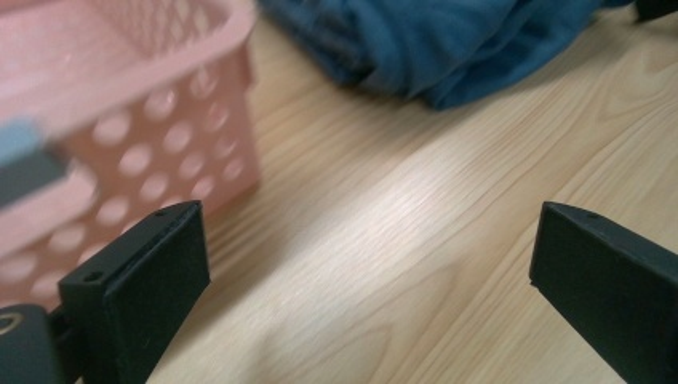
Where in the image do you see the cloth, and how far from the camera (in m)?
(446, 40), 0.166 m

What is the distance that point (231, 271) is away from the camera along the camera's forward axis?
0.146 metres

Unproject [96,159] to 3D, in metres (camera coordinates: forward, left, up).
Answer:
(0.099, 0.069, 0.009)

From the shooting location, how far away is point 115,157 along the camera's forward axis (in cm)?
10.3

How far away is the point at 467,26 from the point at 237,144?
125mm

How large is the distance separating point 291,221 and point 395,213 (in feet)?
0.160

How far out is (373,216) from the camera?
16.2 centimetres

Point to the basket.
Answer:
[120,120]

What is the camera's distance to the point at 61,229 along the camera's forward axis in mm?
107

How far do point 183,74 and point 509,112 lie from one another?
183 mm

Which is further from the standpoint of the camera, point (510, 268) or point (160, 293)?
point (510, 268)

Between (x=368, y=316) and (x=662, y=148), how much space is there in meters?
0.189

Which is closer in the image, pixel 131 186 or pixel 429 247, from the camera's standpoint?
pixel 131 186

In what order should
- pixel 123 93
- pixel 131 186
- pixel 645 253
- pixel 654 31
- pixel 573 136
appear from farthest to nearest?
pixel 654 31 → pixel 573 136 → pixel 131 186 → pixel 123 93 → pixel 645 253

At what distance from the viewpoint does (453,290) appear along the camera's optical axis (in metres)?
0.142

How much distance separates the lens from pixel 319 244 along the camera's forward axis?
154mm

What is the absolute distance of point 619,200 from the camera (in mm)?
168

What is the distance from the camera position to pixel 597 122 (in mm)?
201

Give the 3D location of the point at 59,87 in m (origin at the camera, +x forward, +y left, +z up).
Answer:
(0.210, 0.170, 0.064)
